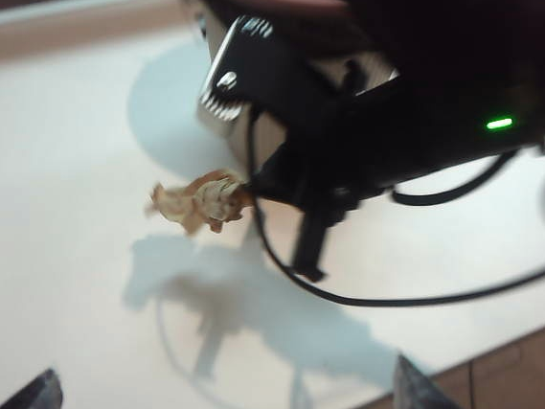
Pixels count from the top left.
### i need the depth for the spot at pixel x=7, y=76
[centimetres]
about 63.9 cm

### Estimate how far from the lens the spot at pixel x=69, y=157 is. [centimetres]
about 56.1 cm

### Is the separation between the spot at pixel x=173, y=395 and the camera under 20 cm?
nope

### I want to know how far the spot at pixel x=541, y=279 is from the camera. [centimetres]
about 48.4 cm

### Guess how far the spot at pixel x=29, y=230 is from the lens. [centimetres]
about 50.2 cm

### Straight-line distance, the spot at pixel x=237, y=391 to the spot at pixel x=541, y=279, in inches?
about 13.8 in

